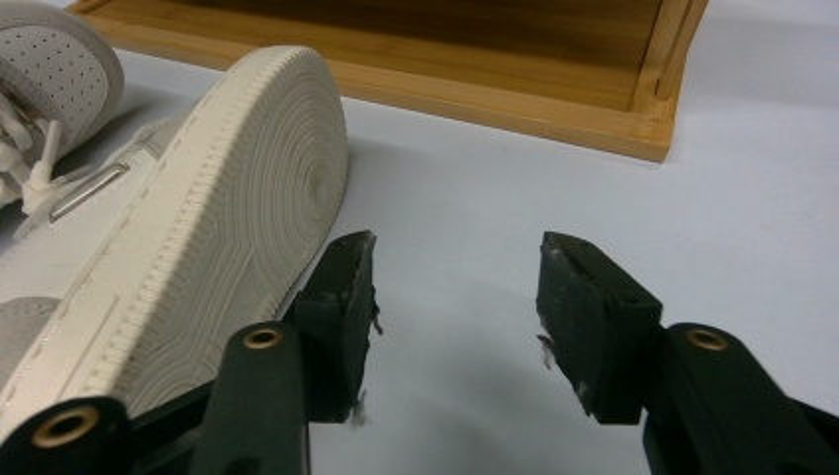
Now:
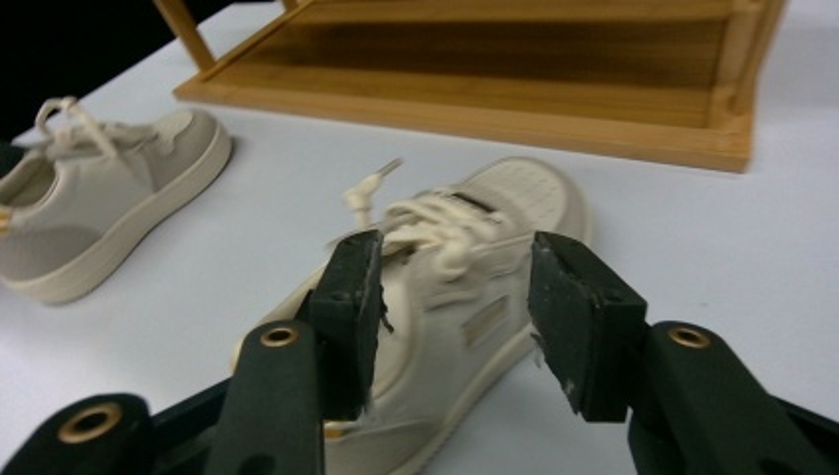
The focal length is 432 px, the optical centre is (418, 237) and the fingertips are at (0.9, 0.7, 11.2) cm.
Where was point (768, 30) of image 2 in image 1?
[698, 15]
